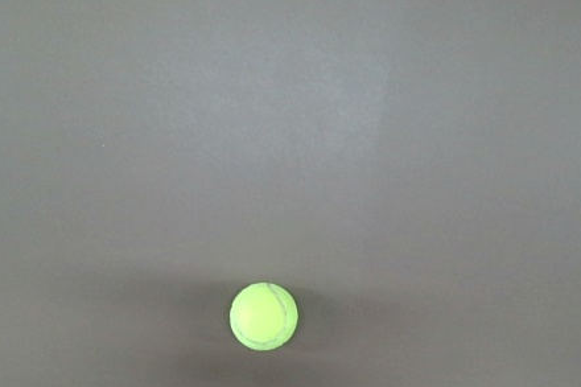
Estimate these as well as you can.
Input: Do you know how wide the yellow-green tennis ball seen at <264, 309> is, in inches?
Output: Probably around 2.5 inches.
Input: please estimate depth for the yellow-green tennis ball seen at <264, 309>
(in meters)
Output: It's about 0.482 meters away.
